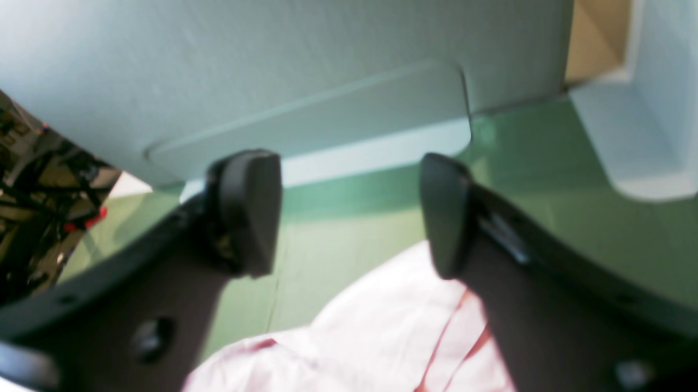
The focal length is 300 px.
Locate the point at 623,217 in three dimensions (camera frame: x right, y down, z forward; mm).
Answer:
(249, 19, 269)

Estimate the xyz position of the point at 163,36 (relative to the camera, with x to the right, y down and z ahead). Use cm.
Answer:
(-20.7, -17.8, 33.0)

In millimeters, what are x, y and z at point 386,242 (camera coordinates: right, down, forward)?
(44, 55, 358)

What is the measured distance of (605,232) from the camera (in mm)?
268

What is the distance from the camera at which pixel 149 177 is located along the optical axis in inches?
22.93

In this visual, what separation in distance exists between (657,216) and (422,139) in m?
0.255

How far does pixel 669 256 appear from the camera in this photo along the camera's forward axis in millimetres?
238

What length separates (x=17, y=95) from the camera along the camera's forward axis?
426 millimetres

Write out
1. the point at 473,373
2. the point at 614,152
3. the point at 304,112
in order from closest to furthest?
the point at 473,373
the point at 614,152
the point at 304,112

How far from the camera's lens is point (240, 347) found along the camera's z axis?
353 mm

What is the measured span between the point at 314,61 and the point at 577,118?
1.026ft

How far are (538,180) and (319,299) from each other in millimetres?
278

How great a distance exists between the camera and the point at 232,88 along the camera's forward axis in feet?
1.256

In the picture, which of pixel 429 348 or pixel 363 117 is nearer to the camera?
pixel 429 348

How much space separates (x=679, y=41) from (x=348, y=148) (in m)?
0.370

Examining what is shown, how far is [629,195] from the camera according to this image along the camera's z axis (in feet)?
0.913

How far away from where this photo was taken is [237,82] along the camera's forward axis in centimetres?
37.5

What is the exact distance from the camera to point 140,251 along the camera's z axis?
2.52 inches

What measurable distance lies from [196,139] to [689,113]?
23.08 inches

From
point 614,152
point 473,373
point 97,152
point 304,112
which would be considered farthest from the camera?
point 97,152

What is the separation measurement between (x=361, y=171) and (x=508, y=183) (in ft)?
0.629

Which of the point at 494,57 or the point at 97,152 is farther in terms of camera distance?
the point at 97,152

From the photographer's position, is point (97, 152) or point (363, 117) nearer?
point (363, 117)
